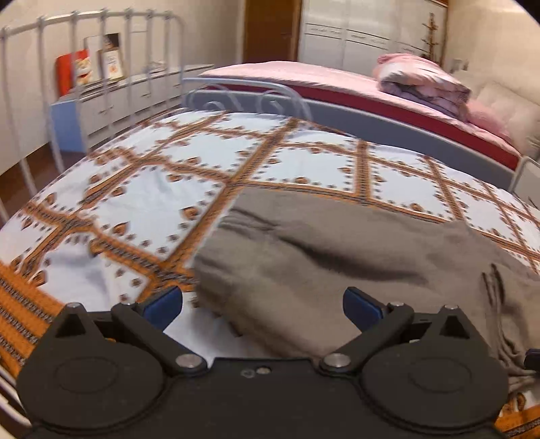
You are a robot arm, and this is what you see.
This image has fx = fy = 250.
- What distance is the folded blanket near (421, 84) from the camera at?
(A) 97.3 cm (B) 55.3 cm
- A
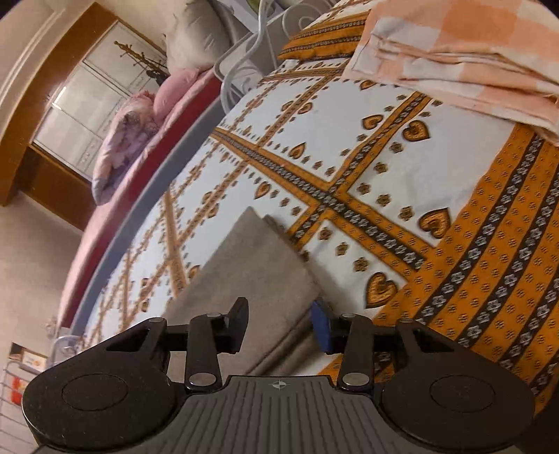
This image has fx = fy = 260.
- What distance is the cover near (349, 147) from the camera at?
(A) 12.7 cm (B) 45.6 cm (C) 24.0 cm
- C
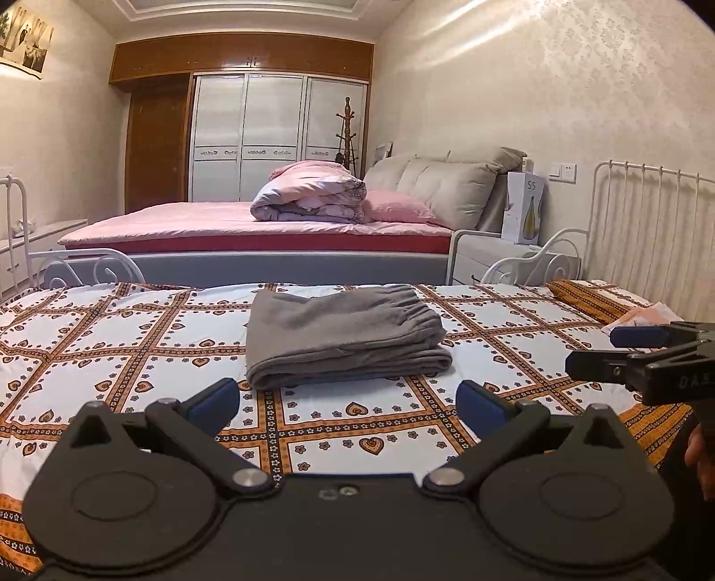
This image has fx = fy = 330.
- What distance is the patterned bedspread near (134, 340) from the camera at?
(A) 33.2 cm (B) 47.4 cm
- B
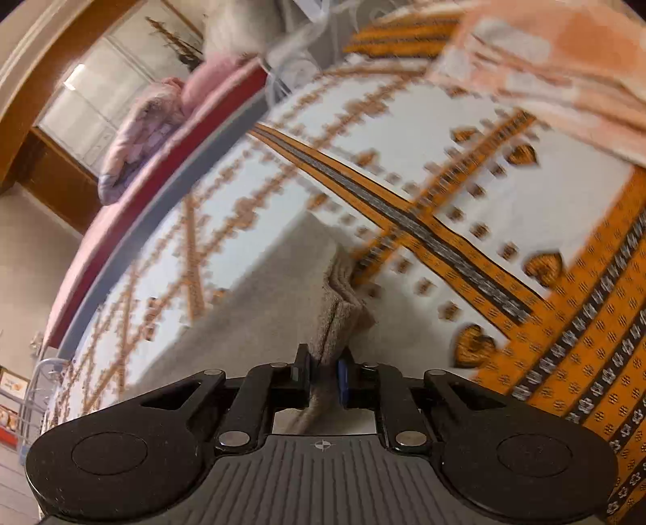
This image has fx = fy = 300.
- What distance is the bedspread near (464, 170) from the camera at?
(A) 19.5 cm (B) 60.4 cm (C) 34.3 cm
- A
